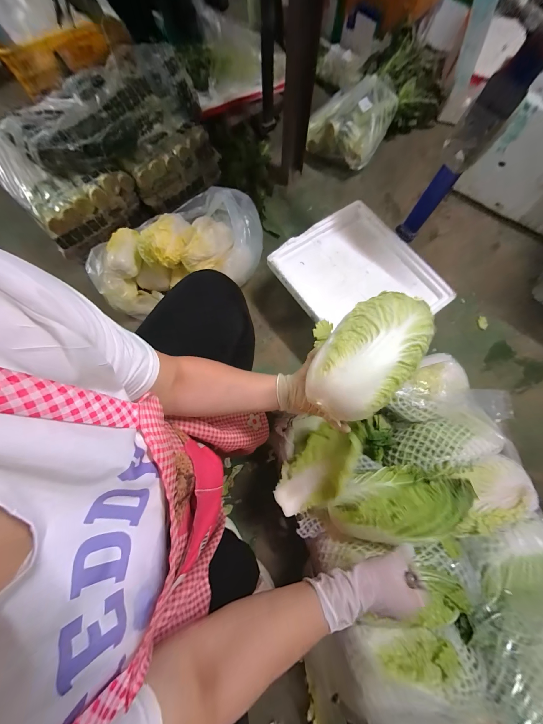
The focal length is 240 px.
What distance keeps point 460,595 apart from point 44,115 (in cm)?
164.2

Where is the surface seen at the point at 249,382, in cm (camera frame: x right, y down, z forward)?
(-3.8, 3.6, 41.2)

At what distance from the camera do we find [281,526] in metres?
0.68

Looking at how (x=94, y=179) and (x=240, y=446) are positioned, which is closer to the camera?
(x=240, y=446)

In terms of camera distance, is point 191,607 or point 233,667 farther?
point 191,607

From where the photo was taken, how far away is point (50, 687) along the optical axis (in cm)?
14.6

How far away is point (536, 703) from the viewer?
0.40 meters

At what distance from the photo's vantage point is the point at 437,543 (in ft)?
1.48

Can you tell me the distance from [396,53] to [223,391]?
5.071 feet

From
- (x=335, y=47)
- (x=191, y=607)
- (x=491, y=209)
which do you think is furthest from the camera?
(x=335, y=47)

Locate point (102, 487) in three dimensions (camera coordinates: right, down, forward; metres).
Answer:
(-0.139, 0.104, 0.195)

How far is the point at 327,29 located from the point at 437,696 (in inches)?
89.45

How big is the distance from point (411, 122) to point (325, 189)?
52.4cm

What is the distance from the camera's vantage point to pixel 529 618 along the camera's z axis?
41.6 centimetres

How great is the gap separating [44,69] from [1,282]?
65.71 inches

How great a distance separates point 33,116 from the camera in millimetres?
757

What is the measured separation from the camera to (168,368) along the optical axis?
0.34 m

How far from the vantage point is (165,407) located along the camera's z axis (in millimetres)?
348

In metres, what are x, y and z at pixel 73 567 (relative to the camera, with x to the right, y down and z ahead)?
(-0.150, 0.155, 0.179)

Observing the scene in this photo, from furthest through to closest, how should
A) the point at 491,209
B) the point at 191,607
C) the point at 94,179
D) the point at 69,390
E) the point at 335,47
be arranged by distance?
the point at 335,47 → the point at 491,209 → the point at 94,179 → the point at 191,607 → the point at 69,390

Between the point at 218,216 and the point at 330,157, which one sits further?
the point at 330,157

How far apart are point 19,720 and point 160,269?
822 mm

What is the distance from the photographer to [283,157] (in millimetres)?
1077
